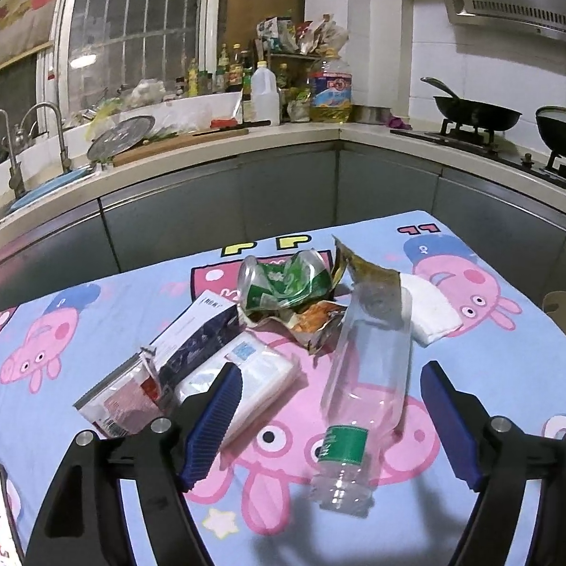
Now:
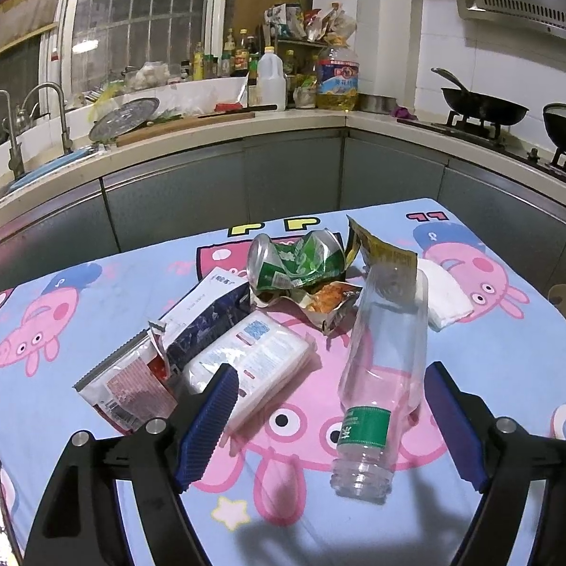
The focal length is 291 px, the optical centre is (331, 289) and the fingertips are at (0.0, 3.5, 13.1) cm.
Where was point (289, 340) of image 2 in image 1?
[274, 361]
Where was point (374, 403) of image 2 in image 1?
[353, 422]
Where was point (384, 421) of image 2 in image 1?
[362, 439]
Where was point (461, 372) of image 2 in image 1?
[454, 376]
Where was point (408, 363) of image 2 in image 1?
[393, 379]
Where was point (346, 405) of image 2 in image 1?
[327, 424]
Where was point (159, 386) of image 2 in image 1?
[151, 405]
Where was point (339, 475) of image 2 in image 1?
[318, 490]
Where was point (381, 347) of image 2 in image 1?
[366, 364]
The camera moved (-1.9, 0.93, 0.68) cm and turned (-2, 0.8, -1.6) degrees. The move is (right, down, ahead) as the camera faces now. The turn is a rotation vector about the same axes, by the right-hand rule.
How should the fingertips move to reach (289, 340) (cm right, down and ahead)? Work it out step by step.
In image 1: (274, 361)
Lens distortion: small
Without the rotation = (274, 361) rotated by (2, -0.8, 1.6) degrees = (268, 349)
Parallax in x = 268 - 289 = -21 px
Pixels from centre = 268 - 331 = -63 px
Depth = (focal length * move right - pixels from centre * move ahead) / parallax = (291 * (-1.9) - (-63) * 0.68) / (-21) = (-552.9 - (-42.84)) / (-21) = -510.06 / (-21) = 24.3 cm
Right of the camera: about -3.6 cm
Down from the camera: about 4.4 cm
Offset = (right, down, depth) - fingertips = (-3.6, 4.4, 24.3) - (0.0, 3.5, 13.1) = (-3.6, 0.9, 11.2) cm
If I closed now, would that point be between the fingertips? no
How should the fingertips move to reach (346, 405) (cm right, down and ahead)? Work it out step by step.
In image 1: (327, 424)
Lens distortion: small
Without the rotation = (327, 424) rotated by (2, -0.8, 1.6) degrees = (319, 412)
Parallax in x = 319 - 346 = -27 px
Pixels from centre = 319 - 331 = -12 px
Depth = (focal length * move right - pixels from centre * move ahead) / parallax = (291 * (-1.9) - (-12) * 0.68) / (-27) = (-552.9 - (-8.16)) / (-27) = -544.74 / (-27) = 20.2 cm
Right of the camera: about 1.2 cm
Down from the camera: about 8.6 cm
Offset = (right, down, depth) - fingertips = (1.2, 8.6, 20.2) - (0.0, 3.5, 13.1) = (1.2, 5.1, 7.1) cm
If I closed now, would that point be between the fingertips? no
